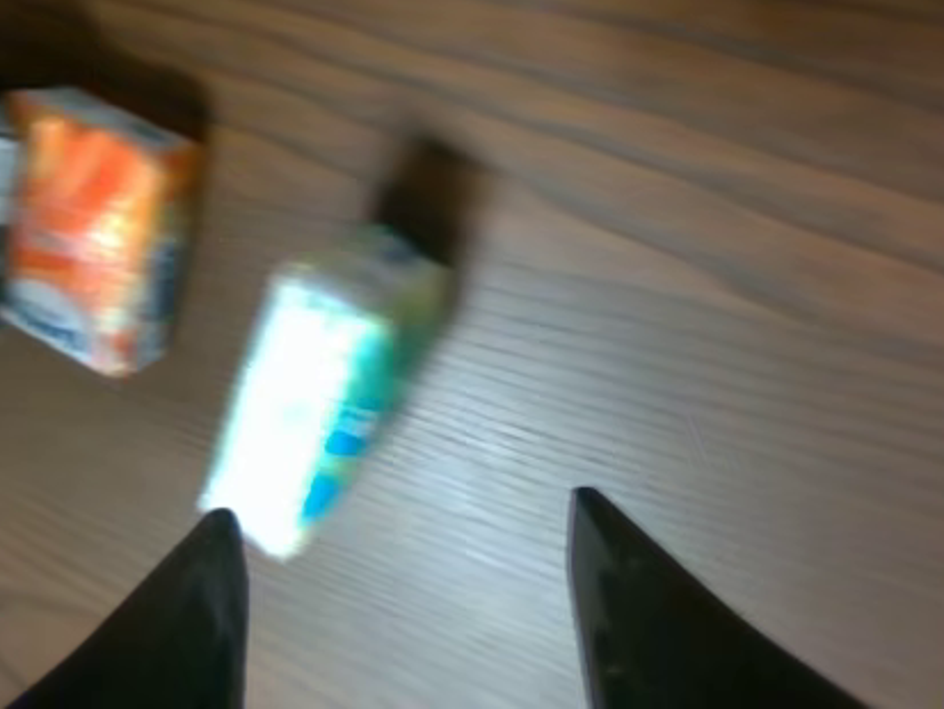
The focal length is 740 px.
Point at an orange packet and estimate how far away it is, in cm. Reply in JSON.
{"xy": [101, 218], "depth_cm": 20.5}
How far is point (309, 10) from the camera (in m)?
0.199
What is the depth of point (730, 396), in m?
0.187
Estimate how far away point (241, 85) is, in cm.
21.2
